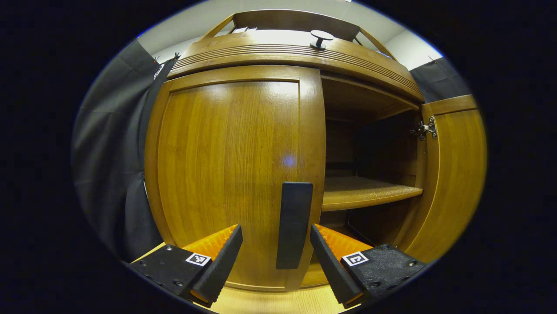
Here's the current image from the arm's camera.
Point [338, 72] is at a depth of 17 cm.
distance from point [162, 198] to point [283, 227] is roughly 20 cm
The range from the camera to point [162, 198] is 16 cm.
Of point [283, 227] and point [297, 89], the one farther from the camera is point [297, 89].
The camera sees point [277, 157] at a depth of 17 cm.
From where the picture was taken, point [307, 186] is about 14 cm away.
